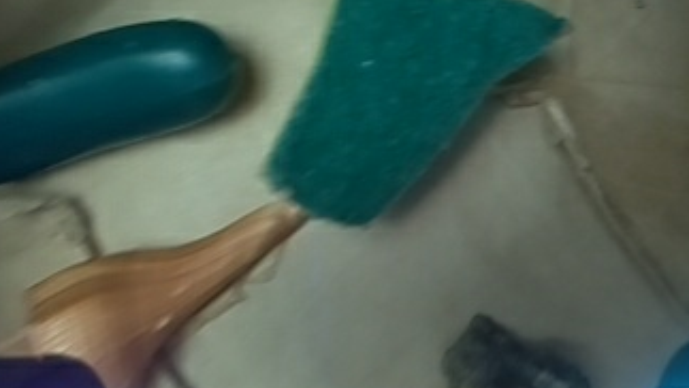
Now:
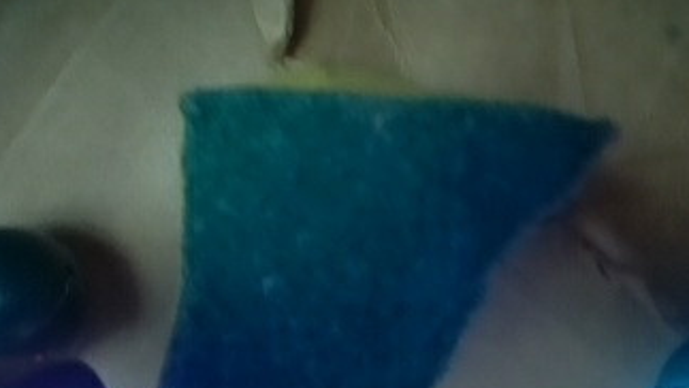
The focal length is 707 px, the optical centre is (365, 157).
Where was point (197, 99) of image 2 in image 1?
out of view
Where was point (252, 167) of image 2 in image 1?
[372, 0]
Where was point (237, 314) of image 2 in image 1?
[345, 77]
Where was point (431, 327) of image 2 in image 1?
[446, 110]
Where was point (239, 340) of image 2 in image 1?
[343, 91]
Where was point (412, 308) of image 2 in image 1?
[438, 96]
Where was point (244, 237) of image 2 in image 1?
[359, 36]
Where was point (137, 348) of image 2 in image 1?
[253, 124]
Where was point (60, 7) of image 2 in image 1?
out of view
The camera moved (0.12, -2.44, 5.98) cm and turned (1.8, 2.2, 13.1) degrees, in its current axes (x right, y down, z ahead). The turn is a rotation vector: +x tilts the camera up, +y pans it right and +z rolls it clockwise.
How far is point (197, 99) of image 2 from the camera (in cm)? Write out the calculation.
In image 1: out of view, so can't triangulate
Depth: about 6.8 cm
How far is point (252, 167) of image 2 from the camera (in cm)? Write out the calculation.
In image 1: (372, 0)
Lens distortion: small
Without the rotation = (372, 0) rotated by (-1.8, -2.2, -13.1) degrees = (312, 28)
Parallax in y = 28 - 167 = -139 px
Pixels from centre = 28 - 157 = -129 px
Depth = (focal length * move down - pixels from centre * move ahead) / parallax = (707 * (-2.44) - (-129) * 5.98) / (-139) = (-1725.08 - (-771.42)) / (-139) = -953.66 / (-139) = 6.9 cm
